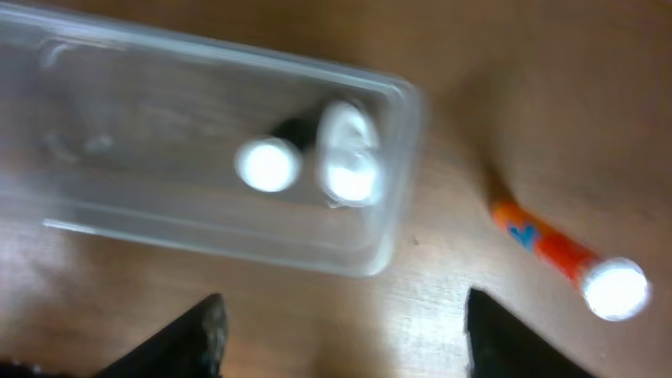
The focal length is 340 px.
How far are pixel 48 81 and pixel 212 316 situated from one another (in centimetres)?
32.7

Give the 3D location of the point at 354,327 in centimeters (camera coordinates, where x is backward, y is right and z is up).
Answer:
(-36.5, 2.3, -14.9)

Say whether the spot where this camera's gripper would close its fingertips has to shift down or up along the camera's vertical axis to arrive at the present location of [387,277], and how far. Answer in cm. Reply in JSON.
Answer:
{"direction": "down", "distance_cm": 5.7}

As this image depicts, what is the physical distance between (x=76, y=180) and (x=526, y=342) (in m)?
0.379

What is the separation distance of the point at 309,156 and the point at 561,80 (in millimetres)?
232

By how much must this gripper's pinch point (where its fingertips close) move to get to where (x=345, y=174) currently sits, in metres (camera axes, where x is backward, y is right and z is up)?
(-0.105, 0.008, 0.043)

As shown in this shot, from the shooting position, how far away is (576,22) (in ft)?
0.930

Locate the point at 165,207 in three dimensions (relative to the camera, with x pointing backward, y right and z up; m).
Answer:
(-0.326, -0.161, -0.019)

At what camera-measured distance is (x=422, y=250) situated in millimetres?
340

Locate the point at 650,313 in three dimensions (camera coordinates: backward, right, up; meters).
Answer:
(-0.362, 0.340, -0.135)

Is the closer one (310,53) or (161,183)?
(310,53)

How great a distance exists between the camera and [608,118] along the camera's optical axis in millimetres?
305

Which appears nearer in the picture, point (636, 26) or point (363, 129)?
point (363, 129)

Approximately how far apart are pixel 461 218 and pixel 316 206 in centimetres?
14.1

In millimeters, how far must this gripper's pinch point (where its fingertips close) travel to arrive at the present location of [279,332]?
302

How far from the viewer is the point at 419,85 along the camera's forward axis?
0.296 meters

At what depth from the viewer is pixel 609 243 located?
33.9cm

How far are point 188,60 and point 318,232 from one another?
0.193 m

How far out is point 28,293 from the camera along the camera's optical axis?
352 millimetres

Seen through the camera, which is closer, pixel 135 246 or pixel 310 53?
pixel 310 53

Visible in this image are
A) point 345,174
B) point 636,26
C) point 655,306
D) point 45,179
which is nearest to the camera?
point 345,174

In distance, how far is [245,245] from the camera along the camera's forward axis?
338 millimetres

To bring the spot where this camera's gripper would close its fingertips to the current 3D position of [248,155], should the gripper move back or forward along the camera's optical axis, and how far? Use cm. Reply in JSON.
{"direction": "forward", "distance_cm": 10.0}

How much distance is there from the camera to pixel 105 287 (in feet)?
1.151

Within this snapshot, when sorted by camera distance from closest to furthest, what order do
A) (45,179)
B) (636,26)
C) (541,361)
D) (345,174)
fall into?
(541,361) → (345,174) → (636,26) → (45,179)

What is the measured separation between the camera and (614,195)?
1.068 feet

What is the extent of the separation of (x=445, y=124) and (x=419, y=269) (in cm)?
14.6
